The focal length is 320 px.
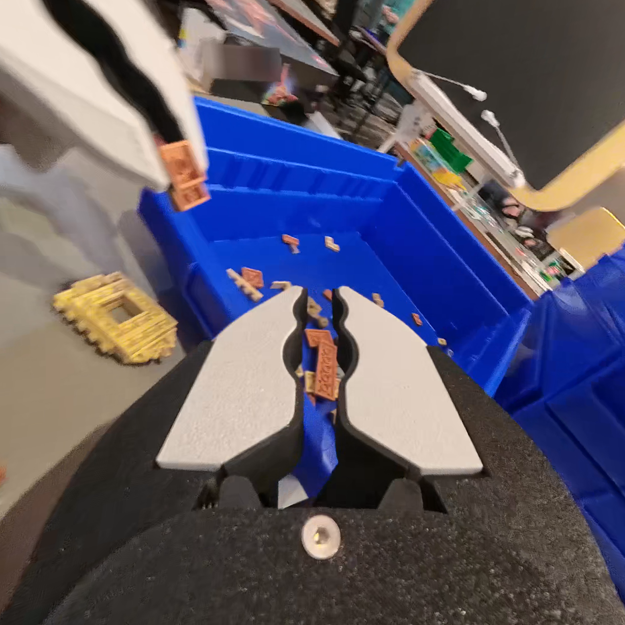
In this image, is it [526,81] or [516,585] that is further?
[526,81]

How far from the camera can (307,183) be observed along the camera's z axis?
28.4 cm

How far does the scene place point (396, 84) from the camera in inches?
189.38

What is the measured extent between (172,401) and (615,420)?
23.2cm

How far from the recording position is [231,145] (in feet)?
0.668

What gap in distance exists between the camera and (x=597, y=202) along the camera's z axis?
4540mm

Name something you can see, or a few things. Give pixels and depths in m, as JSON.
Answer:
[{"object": "brown brick", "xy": [185, 176], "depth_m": 0.131}]

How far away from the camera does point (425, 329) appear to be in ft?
1.239

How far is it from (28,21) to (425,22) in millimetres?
512

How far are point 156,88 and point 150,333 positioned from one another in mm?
115

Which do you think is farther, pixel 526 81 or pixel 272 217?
pixel 526 81

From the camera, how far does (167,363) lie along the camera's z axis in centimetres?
18.9

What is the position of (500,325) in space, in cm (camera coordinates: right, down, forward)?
(18.4, 1.2, 31.0)

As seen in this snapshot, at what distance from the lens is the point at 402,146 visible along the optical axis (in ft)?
5.273

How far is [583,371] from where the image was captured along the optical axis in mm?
189

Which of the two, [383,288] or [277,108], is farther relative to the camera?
[277,108]

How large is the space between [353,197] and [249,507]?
34.1 centimetres

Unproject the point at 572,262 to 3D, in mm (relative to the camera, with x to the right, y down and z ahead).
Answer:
(1193, -231, 1450)
